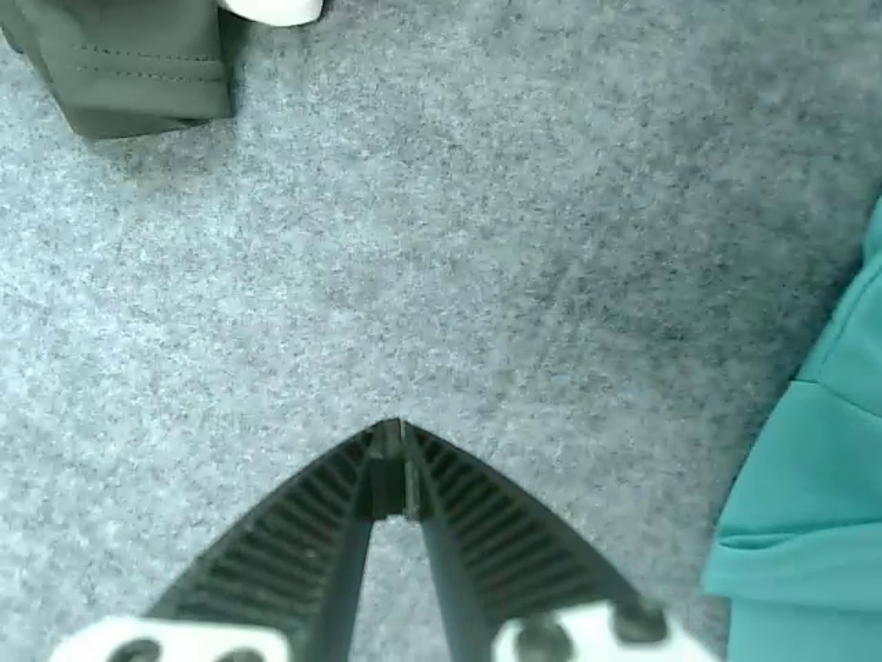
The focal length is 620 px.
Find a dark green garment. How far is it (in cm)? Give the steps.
Location: (131, 64)
Edge pixels: (36, 69), (226, 69)
Apparent size = 226 - 36 = 190 px
Real size ~ 5.6 cm
Distance = focal length * real size / apparent size = 620 * 5.6 / 190 = 18.3 cm
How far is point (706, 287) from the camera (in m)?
0.204
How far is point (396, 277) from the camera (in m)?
0.211
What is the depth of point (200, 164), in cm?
21.2
